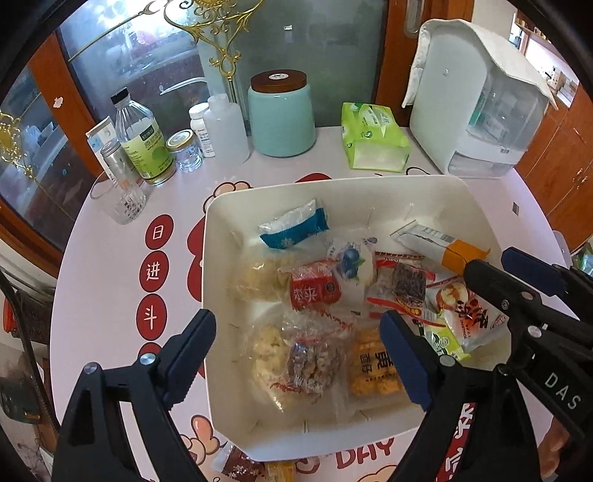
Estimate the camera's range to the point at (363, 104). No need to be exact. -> Depth: 0.34 m.
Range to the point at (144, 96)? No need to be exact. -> I'd estimate 0.28 m.
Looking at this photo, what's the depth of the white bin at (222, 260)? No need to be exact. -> 0.22 m, roughly.
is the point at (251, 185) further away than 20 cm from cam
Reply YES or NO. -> YES
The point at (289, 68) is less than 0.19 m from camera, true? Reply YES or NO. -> NO
